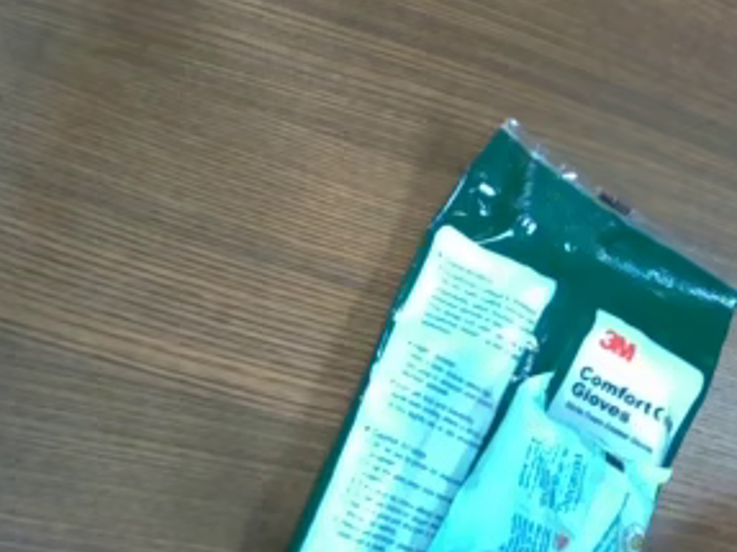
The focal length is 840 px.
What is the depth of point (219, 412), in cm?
29.1
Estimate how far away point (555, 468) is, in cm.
28.0
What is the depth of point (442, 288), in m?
0.304
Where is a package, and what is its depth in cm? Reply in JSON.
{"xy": [558, 319], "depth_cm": 31.3}
